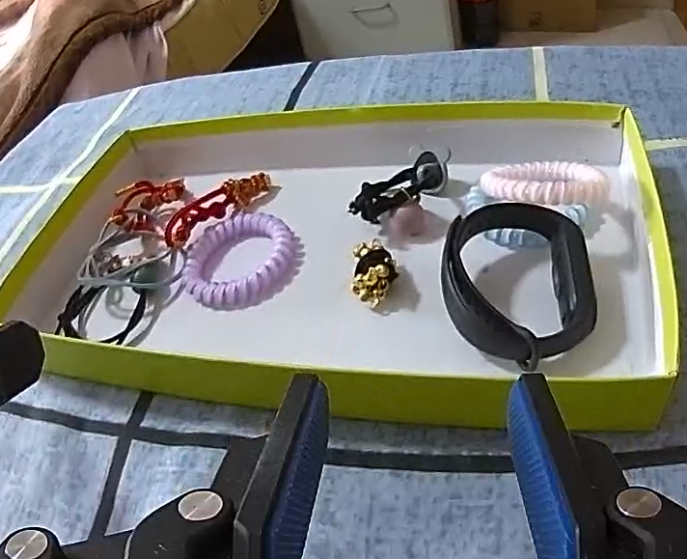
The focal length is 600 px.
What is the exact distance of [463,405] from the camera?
6.82 inches

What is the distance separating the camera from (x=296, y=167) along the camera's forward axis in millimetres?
310

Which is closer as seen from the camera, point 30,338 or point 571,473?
point 571,473

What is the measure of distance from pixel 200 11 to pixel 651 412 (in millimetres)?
1105

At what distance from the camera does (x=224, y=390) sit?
0.203m

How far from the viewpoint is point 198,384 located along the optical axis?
20.5cm

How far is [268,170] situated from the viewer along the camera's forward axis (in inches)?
12.42

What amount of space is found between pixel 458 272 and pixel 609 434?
0.074 metres

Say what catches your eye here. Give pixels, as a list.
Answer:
- black band (519,283)

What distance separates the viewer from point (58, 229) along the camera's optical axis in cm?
28.0

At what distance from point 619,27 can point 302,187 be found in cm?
148.7

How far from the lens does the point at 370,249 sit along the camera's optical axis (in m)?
0.231

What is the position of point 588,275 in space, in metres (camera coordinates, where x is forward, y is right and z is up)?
(0.193, 0.084, 0.001)

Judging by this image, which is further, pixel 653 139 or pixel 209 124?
pixel 209 124

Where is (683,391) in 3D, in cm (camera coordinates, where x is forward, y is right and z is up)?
(17.1, 11.1, -3.9)

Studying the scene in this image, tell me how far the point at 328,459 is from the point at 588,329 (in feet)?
0.316

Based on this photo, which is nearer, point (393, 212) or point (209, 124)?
point (393, 212)

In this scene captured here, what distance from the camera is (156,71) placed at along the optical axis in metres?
0.899
